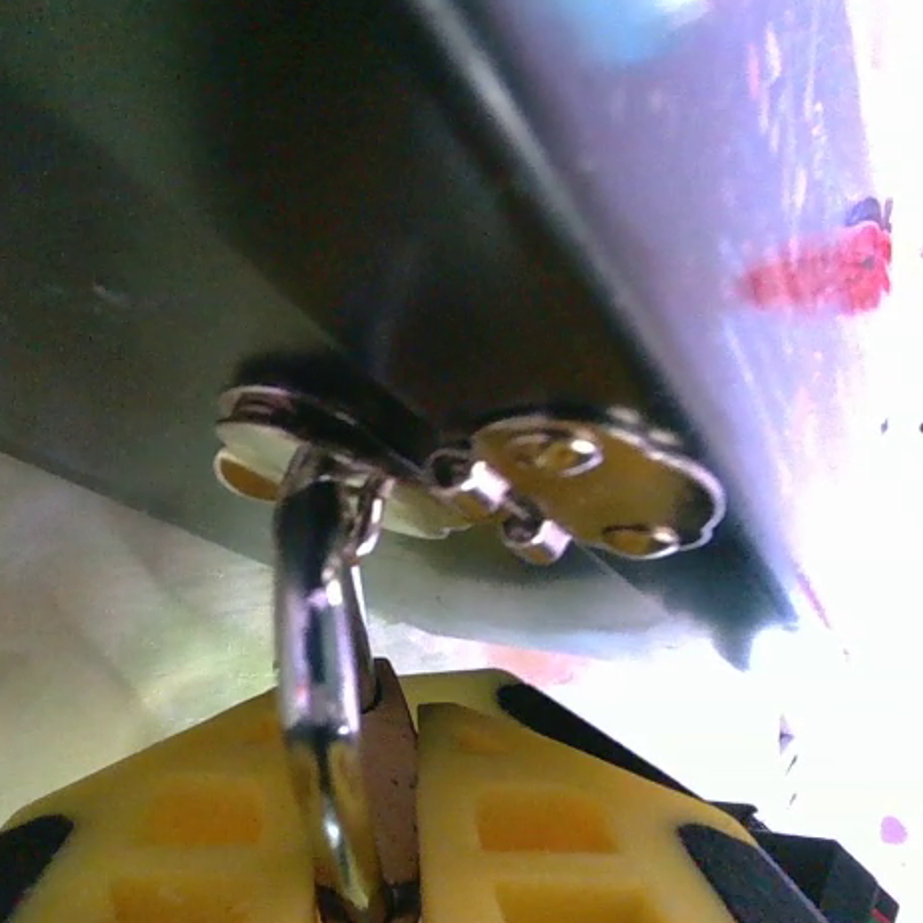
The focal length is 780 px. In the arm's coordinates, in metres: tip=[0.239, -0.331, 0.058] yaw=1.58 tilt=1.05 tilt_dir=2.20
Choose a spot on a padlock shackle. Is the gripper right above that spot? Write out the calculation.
Padlock shackle: at (315, 607)
Where the gripper would land: (369, 691)
Error right in the picture ≈ -0.025 m
Error up in the picture ≈ 0.015 m
Picture right, in the arm's axes = (cos(yaw), sin(yaw)) = (cos(1.58), sin(1.58)) = (-0.009, 1.000)
Picture up, in the arm's axes = (-sin(yaw), cos(yaw)) = (-1.000, -0.009)
Move = error right · picture right + error up · picture up = -0.025 · (-0.009, 1.000) + 0.015 · (-1.000, -0.009) = (-0.015, -0.025) m
Goal = tip + move = (0.239, -0.331) + (-0.015, -0.025) = (0.224, -0.356) m
Length of the move = √((-0.015)² + (-0.025)²) = 0.029 m
Lined up (within 0.02 m)? 0.029 ≥ 0.02, so no
